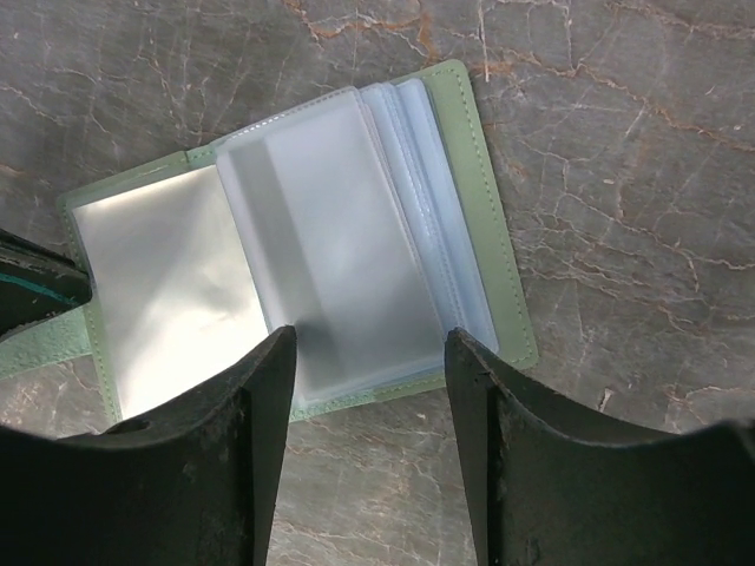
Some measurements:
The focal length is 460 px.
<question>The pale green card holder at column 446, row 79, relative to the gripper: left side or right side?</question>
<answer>Right.</answer>
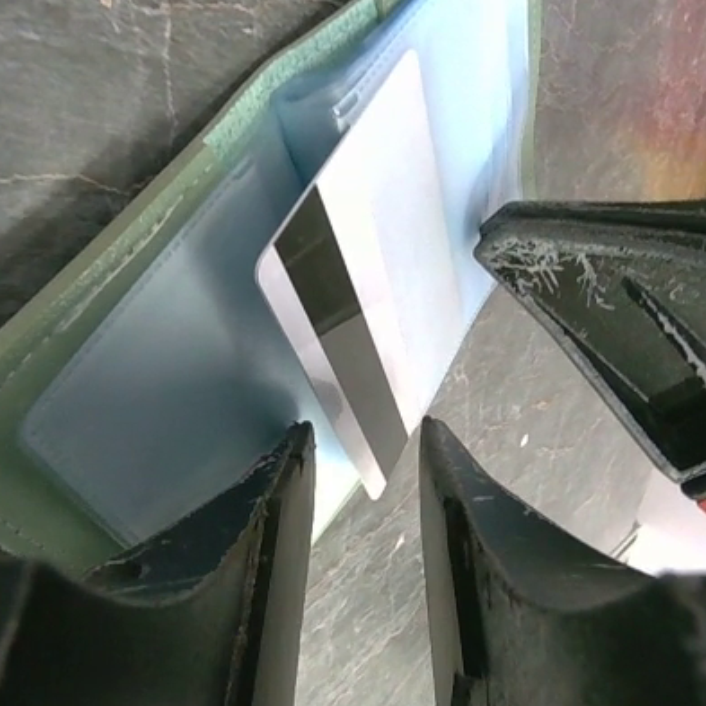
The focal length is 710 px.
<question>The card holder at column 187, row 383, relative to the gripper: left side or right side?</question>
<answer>Left.</answer>
